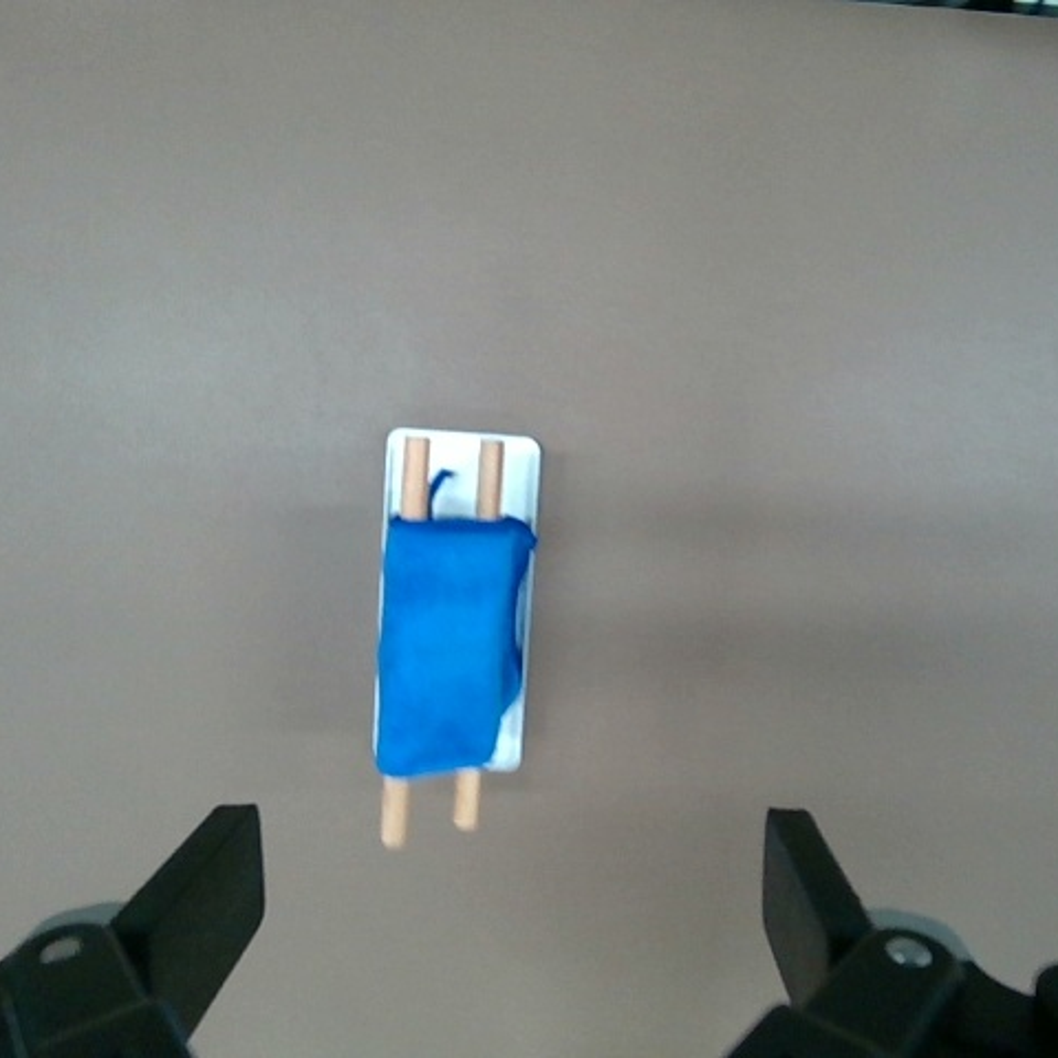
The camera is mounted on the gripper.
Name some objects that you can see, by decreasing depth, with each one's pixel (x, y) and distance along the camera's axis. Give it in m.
1. white rectangular tray: [459, 452]; 0.540 m
2. wooden stick: [492, 452]; 0.501 m
3. blue cloth: [448, 653]; 0.497 m
4. wooden stick: [415, 468]; 0.476 m

